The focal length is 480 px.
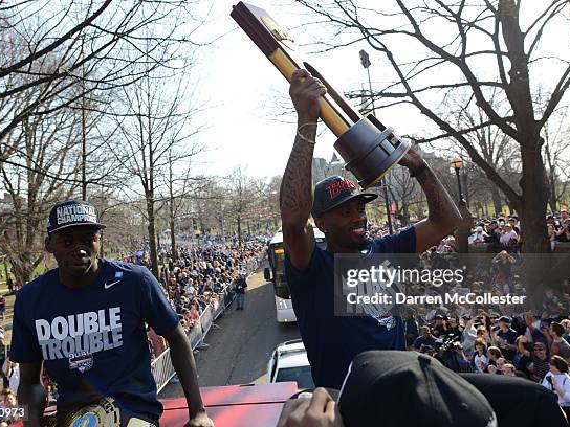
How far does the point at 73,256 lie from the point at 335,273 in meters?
1.29

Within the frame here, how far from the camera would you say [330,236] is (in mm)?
2291

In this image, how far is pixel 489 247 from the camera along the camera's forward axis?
50.9ft

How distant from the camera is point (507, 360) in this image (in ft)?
24.5

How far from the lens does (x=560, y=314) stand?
8.99 metres

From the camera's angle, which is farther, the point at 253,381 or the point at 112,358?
the point at 253,381

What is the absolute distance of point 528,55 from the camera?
9248 millimetres

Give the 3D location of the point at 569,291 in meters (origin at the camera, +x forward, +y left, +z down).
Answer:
(10.96, -6.47, 1.77)

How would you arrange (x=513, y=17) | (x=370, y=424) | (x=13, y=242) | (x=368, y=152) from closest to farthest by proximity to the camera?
(x=370, y=424), (x=368, y=152), (x=513, y=17), (x=13, y=242)

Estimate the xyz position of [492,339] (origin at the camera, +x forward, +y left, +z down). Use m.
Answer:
(8.19, -3.54, 2.15)

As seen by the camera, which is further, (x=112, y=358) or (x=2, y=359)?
(x=2, y=359)

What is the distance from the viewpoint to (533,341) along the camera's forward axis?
24.3 feet

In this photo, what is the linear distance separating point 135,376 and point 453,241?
49.7ft

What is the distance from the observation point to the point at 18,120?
441 cm

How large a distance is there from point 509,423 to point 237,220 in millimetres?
45988

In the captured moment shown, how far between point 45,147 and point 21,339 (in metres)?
16.3

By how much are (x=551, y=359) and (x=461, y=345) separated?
221 cm

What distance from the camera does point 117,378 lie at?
2.26 m

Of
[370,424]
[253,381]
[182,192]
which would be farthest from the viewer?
[182,192]

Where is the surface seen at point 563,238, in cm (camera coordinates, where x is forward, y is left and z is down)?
(1324, -764, 68)

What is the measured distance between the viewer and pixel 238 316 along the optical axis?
19.6 m

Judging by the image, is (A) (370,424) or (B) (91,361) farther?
(B) (91,361)

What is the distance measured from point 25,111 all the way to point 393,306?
3.93 m
